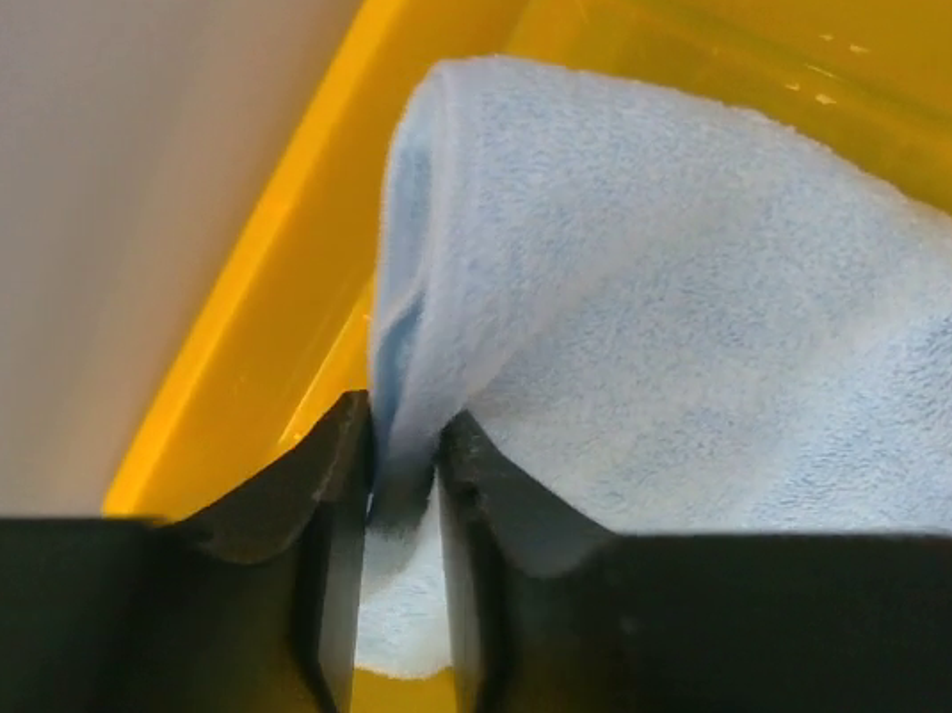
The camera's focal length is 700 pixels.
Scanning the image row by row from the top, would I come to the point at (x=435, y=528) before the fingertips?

No.

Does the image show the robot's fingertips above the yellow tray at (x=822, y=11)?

No.

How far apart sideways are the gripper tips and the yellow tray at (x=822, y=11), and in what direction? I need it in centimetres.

10.1cm right, more or less.

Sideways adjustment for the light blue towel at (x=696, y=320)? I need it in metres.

Close to 0.067m right.

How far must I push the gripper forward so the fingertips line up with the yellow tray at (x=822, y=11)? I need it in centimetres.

8.4cm from the fingertips.

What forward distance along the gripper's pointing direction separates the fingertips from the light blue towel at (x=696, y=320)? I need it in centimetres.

Roughly 2.2cm ahead of the tips.

